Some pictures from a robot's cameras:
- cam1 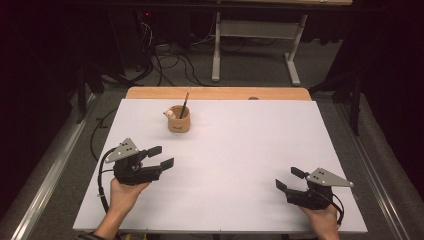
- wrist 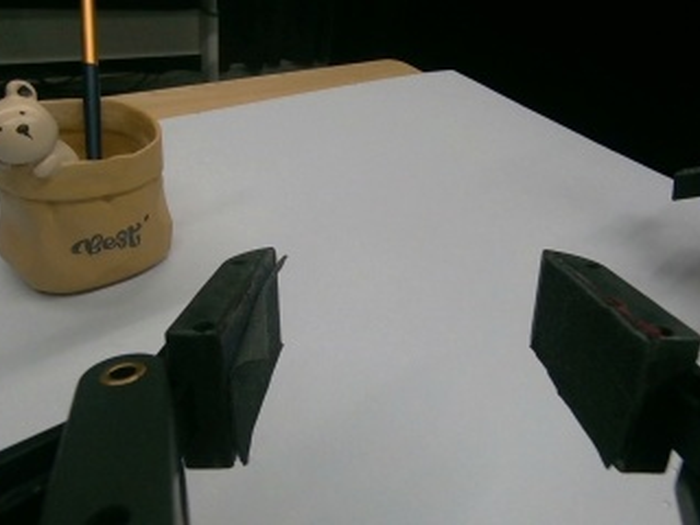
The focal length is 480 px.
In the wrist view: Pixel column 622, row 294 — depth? 0.081 metres
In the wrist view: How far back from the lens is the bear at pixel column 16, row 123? 0.191 metres
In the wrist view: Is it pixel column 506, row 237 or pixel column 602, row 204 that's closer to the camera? pixel column 506, row 237
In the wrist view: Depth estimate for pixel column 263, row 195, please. 0.358 metres
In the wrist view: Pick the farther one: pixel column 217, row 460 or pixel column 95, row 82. pixel column 95, row 82
